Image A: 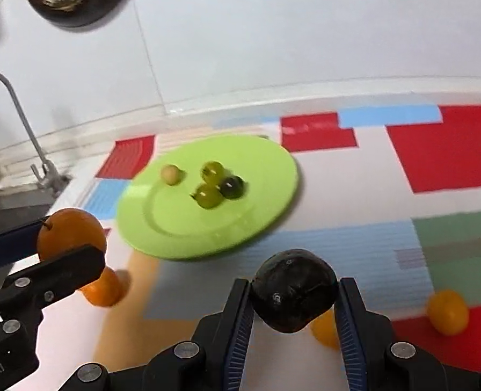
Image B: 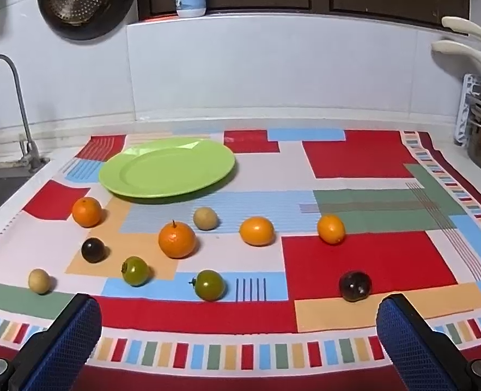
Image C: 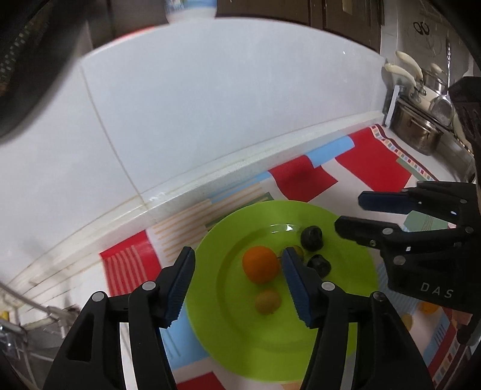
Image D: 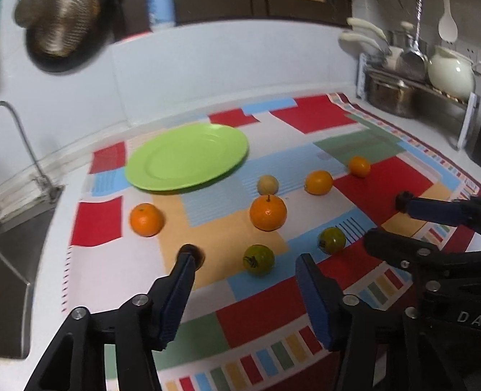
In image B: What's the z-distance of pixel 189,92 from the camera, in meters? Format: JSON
{"estimate_m": 0.639}

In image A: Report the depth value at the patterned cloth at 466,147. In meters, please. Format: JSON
{"estimate_m": 0.356}

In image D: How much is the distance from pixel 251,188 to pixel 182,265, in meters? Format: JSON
{"estimate_m": 0.206}

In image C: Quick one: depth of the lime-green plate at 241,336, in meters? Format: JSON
{"estimate_m": 0.148}

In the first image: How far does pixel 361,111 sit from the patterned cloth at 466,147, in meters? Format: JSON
{"estimate_m": 0.159}

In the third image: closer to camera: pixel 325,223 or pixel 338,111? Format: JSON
{"estimate": "pixel 325,223"}

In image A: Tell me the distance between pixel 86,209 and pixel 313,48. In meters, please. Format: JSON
{"estimate_m": 0.384}

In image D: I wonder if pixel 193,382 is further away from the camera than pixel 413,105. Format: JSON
{"estimate": false}

